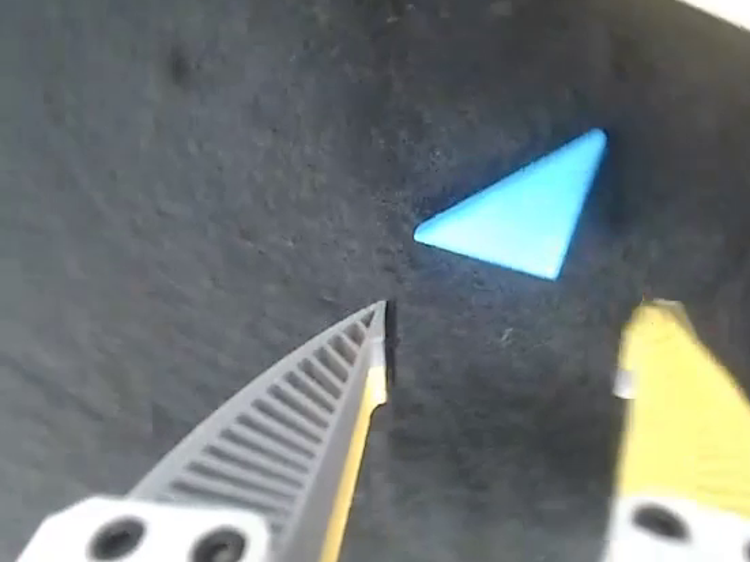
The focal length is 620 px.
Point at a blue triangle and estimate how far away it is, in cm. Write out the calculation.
Pixel: (523, 211)
Endpoints: (505, 177), (558, 275)
Span in pixels = √((558 - 505)² + (275 - 177)²) = 111 px
Actual span ≈ 2.6 cm
Distance = focal length · actual span / span in pixels = 620 · 2.6 / 111 = 14.5 cm
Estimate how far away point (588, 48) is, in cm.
12.9
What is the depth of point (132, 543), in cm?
7.1
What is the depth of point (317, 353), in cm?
10.7
